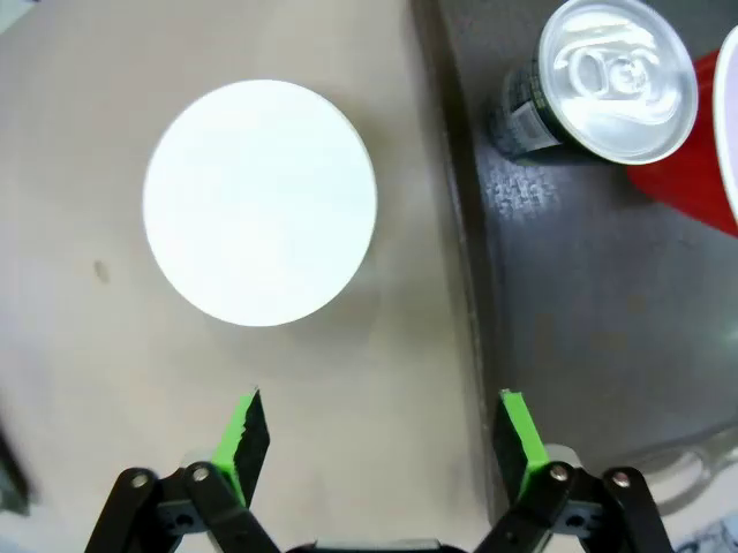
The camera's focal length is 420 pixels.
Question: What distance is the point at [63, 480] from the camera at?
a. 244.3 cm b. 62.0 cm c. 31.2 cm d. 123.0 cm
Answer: c.

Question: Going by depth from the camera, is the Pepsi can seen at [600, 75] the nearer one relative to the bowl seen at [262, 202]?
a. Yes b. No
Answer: a.

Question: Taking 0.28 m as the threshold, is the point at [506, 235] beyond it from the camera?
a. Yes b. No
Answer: b.

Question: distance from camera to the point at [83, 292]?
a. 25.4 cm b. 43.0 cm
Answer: a.

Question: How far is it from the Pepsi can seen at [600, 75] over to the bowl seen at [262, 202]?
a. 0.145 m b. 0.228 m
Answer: a.

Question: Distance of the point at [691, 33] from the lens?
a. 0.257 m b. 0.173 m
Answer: b.

